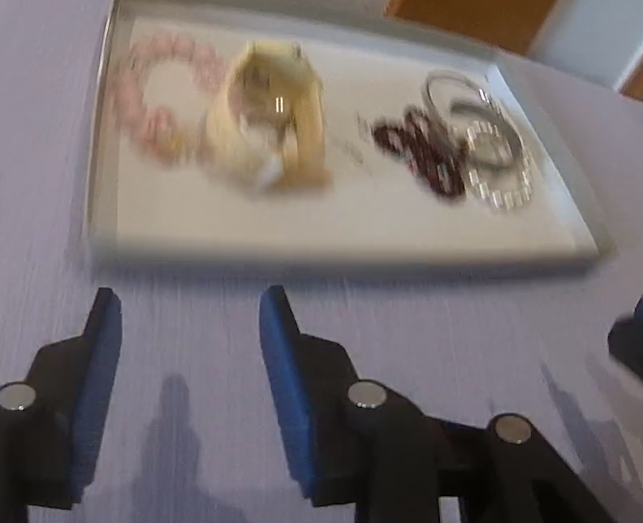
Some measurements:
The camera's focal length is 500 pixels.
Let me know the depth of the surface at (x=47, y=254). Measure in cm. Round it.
The surface at (x=47, y=254) sits about 18 cm away.

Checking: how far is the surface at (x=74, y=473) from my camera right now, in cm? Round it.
Looks like 7 cm.

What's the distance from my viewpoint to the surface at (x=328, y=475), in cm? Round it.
About 7 cm from the camera.

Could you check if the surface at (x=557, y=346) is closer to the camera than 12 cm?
No.

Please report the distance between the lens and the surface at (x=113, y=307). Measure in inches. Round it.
About 4 in from the camera.

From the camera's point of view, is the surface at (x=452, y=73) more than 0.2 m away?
Yes.

